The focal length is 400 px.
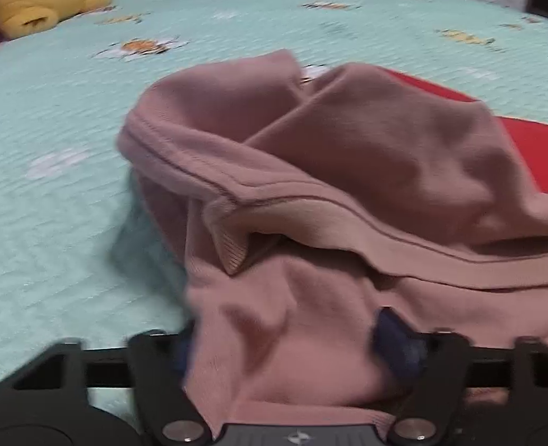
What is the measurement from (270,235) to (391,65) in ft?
1.215

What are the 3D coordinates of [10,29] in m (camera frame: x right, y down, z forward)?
(-0.704, -0.500, 0.770)

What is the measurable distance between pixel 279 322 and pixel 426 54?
19.88 inches

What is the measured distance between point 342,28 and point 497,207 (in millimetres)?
532

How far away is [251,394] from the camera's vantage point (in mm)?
116

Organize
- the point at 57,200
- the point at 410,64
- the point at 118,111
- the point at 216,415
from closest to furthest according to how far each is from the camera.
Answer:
the point at 216,415 → the point at 57,200 → the point at 118,111 → the point at 410,64

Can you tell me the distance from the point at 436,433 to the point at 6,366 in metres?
0.168

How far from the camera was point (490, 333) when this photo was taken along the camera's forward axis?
13.5 cm

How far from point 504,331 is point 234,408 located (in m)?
0.107

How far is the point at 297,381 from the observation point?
0.390 ft

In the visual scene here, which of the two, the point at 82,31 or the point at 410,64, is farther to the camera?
the point at 82,31

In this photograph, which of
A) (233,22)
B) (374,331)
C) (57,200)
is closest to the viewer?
(374,331)

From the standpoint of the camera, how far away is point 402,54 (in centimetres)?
48.4

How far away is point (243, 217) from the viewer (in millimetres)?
147

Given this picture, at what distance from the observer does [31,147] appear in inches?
11.43

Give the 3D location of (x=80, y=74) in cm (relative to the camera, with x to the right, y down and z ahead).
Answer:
(-25.3, -19.0, 44.0)

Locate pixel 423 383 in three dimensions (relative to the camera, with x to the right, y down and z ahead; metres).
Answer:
(0.031, 0.034, 0.073)

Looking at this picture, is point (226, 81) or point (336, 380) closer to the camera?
point (336, 380)

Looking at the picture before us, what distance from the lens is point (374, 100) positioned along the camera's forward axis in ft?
0.520

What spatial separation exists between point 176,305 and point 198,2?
0.914 metres

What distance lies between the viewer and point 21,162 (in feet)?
0.892

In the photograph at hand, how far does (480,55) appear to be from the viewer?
526mm

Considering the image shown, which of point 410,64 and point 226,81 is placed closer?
point 226,81
